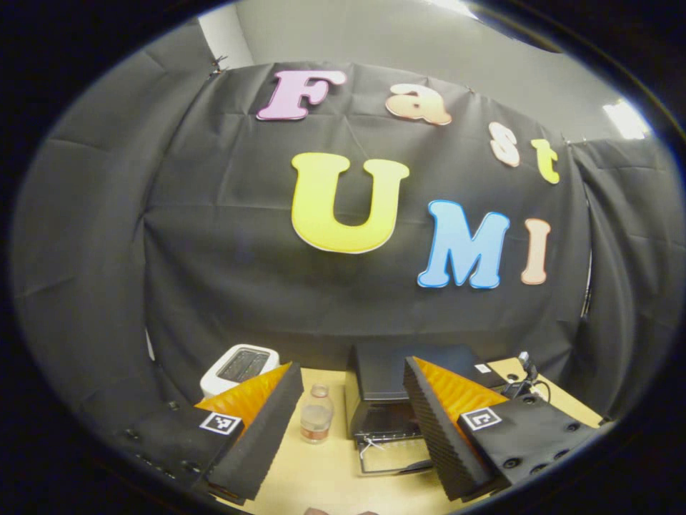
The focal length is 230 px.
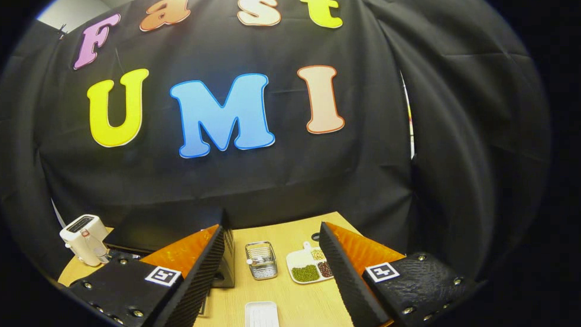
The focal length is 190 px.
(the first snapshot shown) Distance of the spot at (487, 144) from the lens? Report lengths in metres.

0.669

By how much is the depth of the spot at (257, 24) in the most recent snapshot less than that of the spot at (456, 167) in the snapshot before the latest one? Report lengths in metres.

0.147

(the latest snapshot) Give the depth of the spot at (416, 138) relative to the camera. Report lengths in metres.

0.694

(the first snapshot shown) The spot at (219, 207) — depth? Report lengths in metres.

0.632

